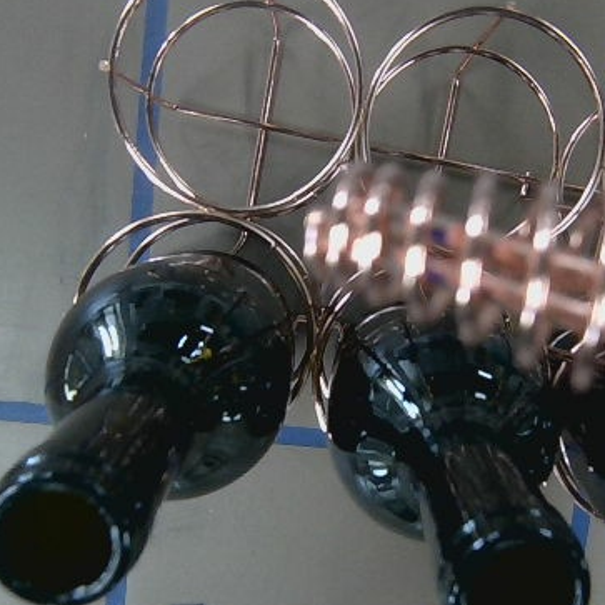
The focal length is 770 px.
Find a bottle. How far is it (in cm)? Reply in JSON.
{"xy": [169, 377], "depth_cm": 19.2}
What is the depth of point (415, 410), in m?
0.21
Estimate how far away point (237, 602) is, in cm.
40.2
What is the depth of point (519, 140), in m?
0.37
